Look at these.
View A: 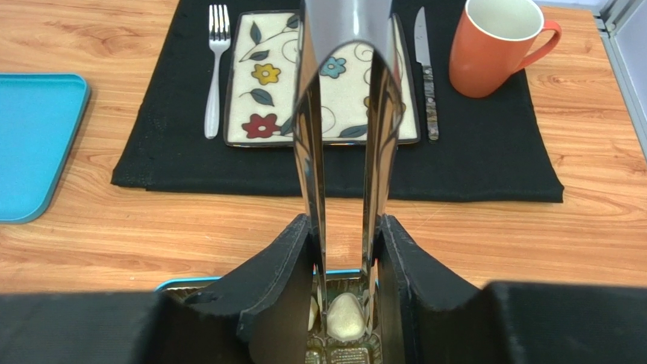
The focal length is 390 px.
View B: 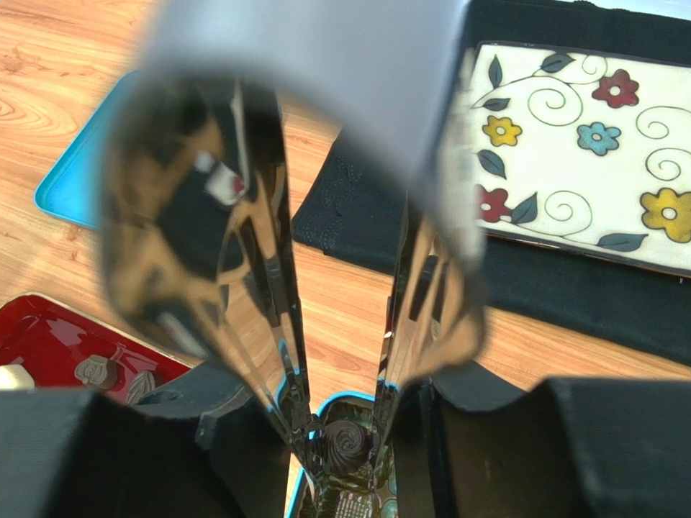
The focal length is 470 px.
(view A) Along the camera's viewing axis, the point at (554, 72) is twenty inches out.
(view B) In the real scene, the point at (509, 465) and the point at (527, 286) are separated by thirteen inches, point to point.
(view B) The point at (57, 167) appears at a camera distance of seventeen inches.
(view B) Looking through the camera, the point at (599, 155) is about fifteen inches away.
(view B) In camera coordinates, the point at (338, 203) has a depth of fifteen inches.
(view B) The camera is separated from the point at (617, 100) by sixteen inches.
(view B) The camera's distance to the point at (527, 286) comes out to thirteen inches.
